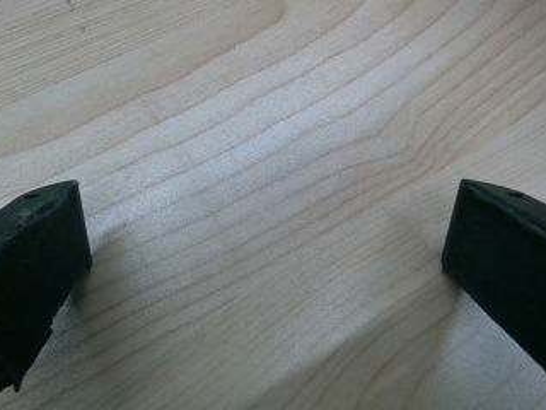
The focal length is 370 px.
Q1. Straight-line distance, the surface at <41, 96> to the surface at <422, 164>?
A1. 4.5 in.

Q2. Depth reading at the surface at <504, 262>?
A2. 2.8 in.

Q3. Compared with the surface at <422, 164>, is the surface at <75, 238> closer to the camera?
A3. Yes.

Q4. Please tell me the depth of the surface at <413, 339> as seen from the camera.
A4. 3.6 in.

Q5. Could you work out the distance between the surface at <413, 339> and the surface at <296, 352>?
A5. 1.1 in.

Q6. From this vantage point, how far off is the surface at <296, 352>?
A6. 3.4 in.

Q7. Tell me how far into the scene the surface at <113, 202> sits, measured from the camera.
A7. 3.8 in.

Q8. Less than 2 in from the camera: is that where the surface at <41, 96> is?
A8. No.

